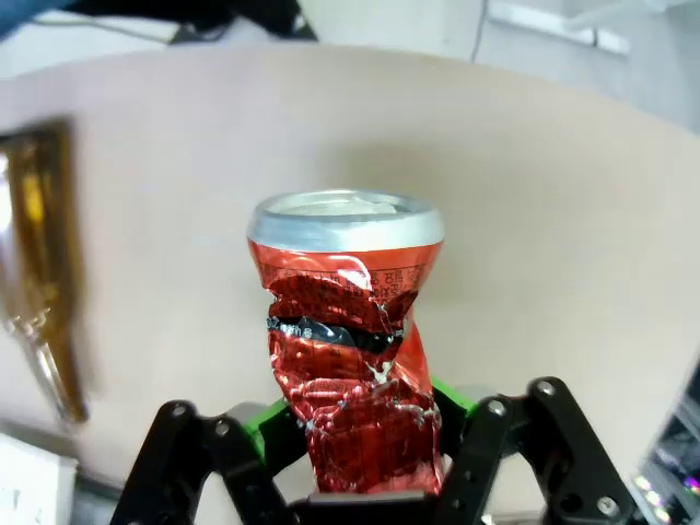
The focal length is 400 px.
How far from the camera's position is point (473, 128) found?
0.539 ft

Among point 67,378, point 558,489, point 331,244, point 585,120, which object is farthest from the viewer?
point 67,378

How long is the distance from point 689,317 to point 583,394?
0.315 feet

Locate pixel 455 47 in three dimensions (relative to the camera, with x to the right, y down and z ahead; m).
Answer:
(0.231, -0.512, 0.798)

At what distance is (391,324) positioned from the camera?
0.105 m

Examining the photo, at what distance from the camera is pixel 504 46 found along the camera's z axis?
0.822 m

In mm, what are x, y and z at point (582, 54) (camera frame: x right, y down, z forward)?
(584, -555, 797)

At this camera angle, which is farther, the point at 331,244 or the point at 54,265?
the point at 54,265

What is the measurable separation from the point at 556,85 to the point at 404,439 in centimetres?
16.3

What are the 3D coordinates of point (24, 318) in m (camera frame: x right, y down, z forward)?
(-0.192, 0.028, 0.172)

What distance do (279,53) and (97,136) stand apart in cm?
10.0

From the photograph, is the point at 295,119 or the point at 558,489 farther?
the point at 295,119

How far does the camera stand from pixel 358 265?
9.9 cm

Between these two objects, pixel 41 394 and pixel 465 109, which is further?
pixel 41 394

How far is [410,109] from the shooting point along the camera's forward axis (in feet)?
0.531

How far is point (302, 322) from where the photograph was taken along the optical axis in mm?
106

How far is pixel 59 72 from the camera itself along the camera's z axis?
0.485 feet

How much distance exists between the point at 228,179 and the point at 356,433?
0.125 m

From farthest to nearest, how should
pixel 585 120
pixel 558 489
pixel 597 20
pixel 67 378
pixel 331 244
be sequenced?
pixel 597 20 → pixel 67 378 → pixel 585 120 → pixel 331 244 → pixel 558 489

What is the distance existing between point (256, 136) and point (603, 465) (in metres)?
0.174

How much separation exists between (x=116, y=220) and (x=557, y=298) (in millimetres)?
236

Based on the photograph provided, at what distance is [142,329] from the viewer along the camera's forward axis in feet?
0.663

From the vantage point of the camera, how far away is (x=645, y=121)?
0.158 metres
